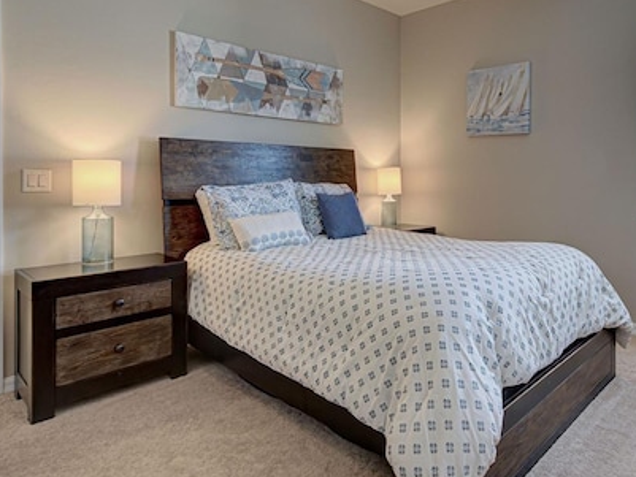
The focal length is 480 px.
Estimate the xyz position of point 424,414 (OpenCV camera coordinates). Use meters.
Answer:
(0.32, 0.52, 1.43)

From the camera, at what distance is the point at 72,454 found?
7.00 ft

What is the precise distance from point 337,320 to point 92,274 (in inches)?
52.4

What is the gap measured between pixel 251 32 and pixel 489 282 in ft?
8.94

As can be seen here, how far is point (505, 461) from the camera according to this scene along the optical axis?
5.35ft

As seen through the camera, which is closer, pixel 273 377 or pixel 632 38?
pixel 273 377

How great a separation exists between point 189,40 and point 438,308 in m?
2.60

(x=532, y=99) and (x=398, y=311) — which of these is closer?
(x=398, y=311)

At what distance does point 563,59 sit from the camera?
3390 mm

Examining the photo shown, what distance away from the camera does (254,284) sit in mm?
2388

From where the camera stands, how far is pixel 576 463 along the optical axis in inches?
71.3

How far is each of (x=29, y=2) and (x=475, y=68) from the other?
3.20 meters

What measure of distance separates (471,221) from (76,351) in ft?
10.2

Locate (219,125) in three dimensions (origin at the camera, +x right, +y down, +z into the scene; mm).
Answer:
(-686, -814, 3486)

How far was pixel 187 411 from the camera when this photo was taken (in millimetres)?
2447

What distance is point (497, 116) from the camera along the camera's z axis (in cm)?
384

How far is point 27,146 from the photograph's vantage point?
109 inches

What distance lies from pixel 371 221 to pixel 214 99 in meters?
1.89

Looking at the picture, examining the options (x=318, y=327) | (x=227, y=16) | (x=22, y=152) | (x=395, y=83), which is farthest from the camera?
(x=395, y=83)

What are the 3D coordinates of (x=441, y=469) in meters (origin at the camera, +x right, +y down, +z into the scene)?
(0.36, 0.66, 1.38)

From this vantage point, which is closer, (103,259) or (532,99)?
(103,259)

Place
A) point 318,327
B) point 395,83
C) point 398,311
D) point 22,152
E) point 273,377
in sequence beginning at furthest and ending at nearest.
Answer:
point 395,83 → point 22,152 → point 273,377 → point 318,327 → point 398,311

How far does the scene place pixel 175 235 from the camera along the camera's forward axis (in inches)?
126
